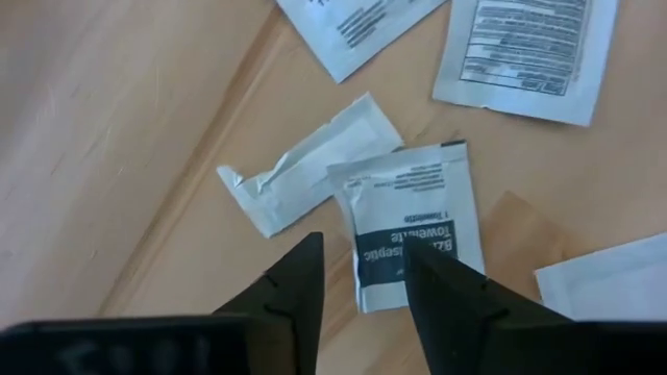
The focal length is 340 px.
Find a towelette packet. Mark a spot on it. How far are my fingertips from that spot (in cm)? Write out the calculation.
Where the fingertips would meet: at (367, 249), depth ≈ 11.0 cm
Towelette packet: at (410, 225), depth ≈ 12.0 cm
Forward = object depth − fingertip depth = 12.0 − 11.0 = 1.0 cm
Right of the fingertips ≈ 1.6 cm
Down from the fingertips ≈ -0.7 cm
Total distance = √(forward² + right² + down²) = √(1.0² + 1.6² + (-0.7)²) = 2.0 cm
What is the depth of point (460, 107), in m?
0.116
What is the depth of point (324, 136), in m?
0.119
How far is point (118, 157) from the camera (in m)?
0.125
